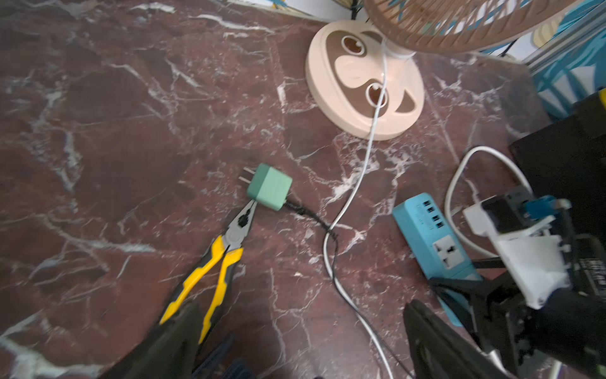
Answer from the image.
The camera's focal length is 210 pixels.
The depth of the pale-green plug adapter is 10.1 inches.
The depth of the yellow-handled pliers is 9.3 inches.
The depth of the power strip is 11.4 inches.
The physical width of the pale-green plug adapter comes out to 1.8 inches.
